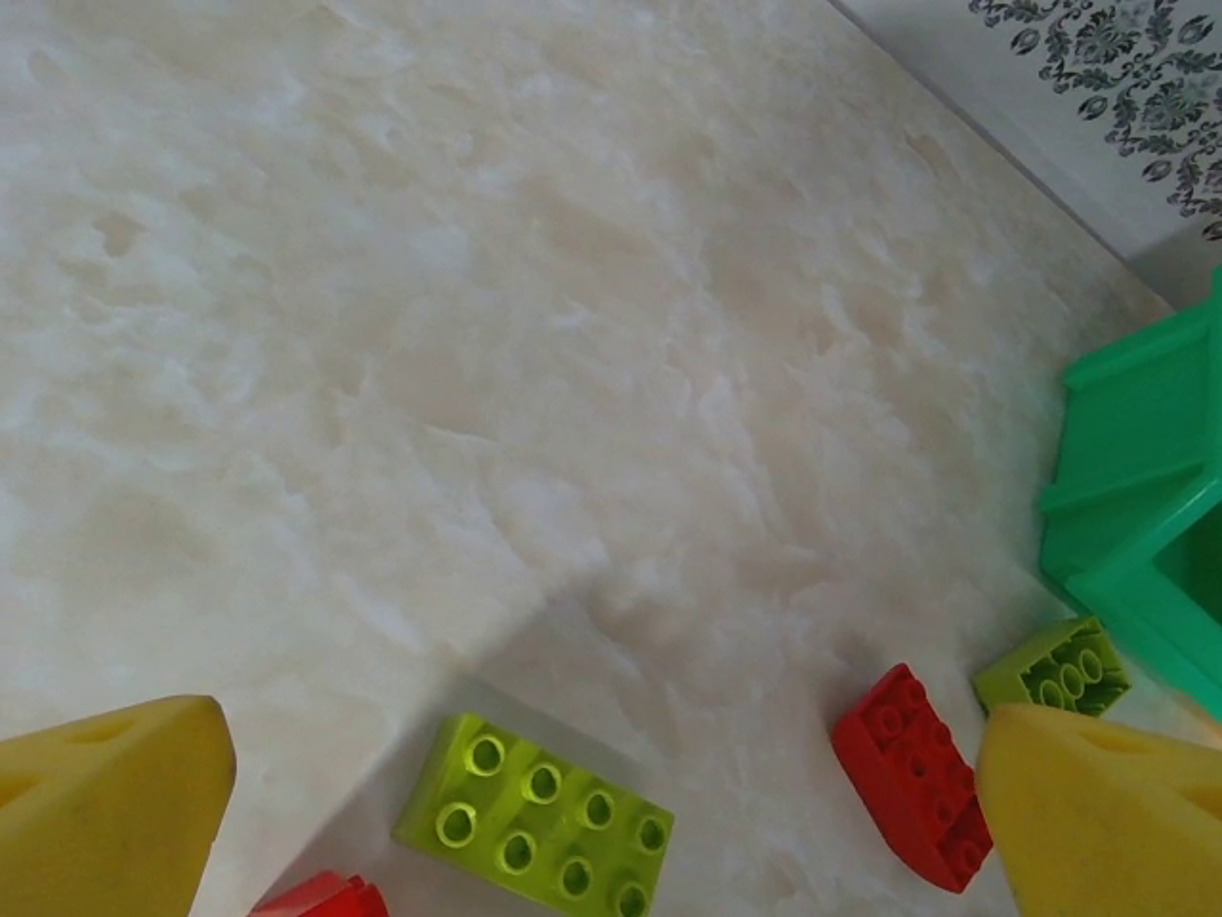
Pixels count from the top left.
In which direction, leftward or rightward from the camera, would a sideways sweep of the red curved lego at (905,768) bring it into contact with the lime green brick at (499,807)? leftward
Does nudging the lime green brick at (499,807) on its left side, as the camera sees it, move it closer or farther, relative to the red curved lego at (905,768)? closer
